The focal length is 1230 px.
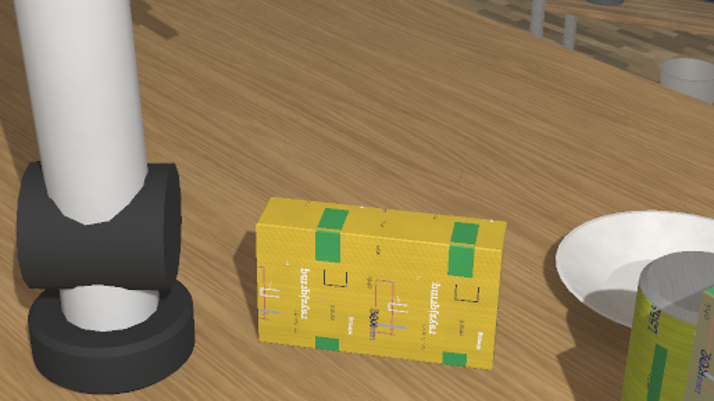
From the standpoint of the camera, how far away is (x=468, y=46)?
126.1 cm

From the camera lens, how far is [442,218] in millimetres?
768

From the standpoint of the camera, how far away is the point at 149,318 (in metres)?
0.763

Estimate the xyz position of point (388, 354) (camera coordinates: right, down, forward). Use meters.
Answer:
(0.020, 0.099, 0.787)

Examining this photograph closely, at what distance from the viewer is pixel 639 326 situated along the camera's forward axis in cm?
67.5

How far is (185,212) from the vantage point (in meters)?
0.949

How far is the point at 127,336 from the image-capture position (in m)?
0.746

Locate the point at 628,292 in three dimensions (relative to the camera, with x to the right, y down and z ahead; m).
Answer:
(0.190, 0.064, 0.853)

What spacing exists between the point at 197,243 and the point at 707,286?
394mm

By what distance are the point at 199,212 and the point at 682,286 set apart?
16.32 inches

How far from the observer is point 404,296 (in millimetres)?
763

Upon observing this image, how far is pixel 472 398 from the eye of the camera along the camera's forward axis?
2.470 ft

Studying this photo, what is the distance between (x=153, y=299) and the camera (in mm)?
764

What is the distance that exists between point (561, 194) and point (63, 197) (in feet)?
1.431

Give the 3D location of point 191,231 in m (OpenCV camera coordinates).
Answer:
(-0.125, 0.023, 0.925)
